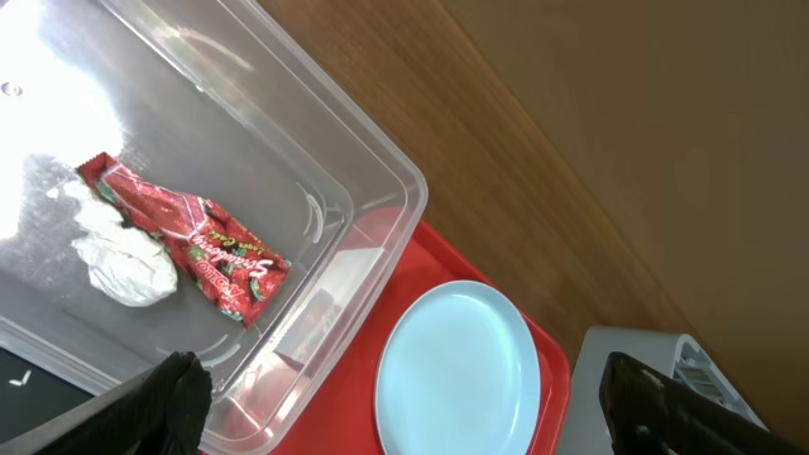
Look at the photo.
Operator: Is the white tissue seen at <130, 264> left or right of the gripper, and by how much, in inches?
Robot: left 5.9 in
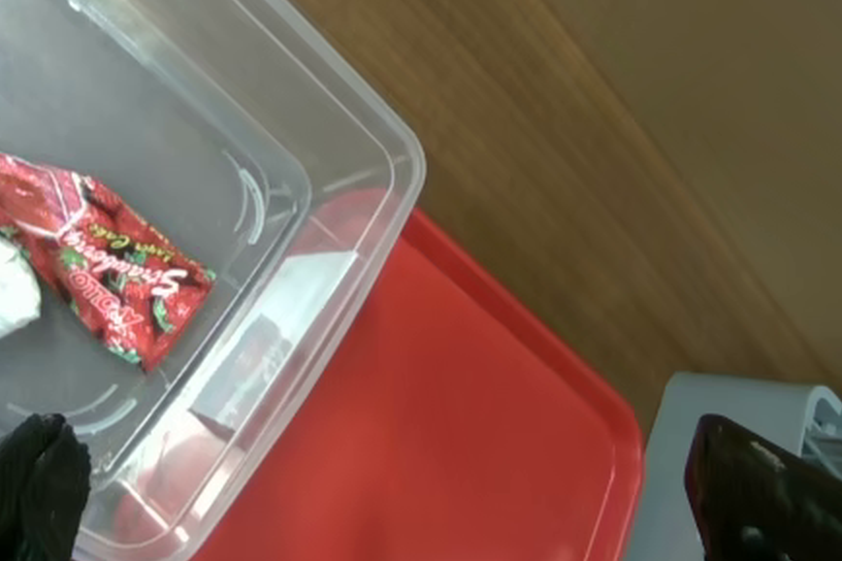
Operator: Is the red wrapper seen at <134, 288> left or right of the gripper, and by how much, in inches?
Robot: left 4.3 in
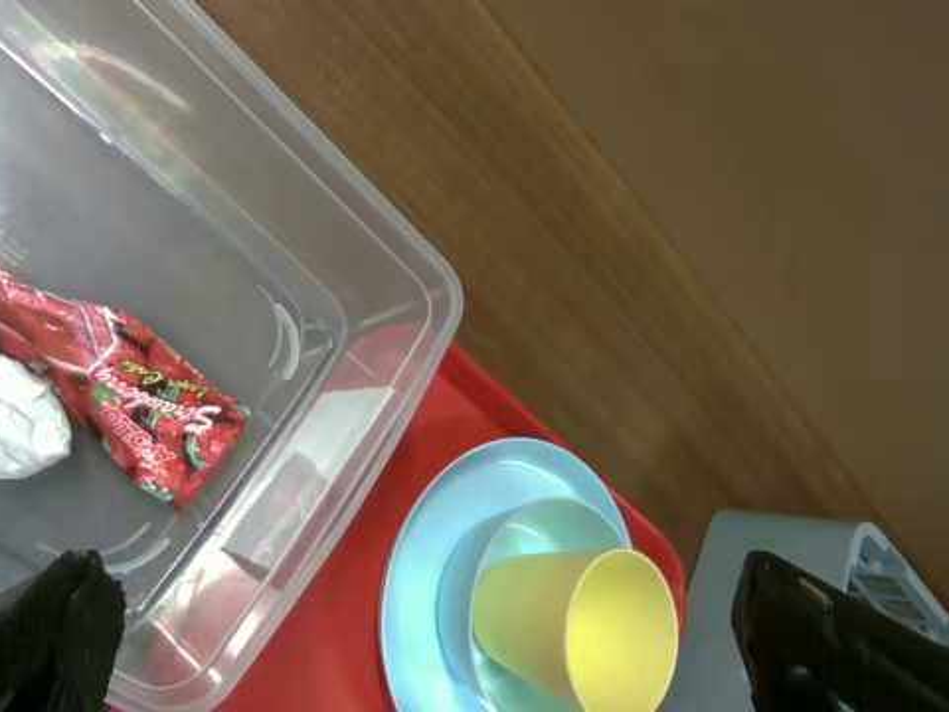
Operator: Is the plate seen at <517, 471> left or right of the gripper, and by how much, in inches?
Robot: right 2.1 in
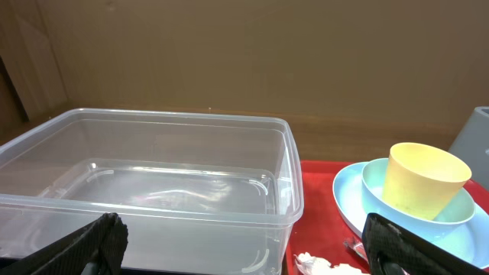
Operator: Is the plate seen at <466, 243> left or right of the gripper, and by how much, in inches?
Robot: right 10.1 in
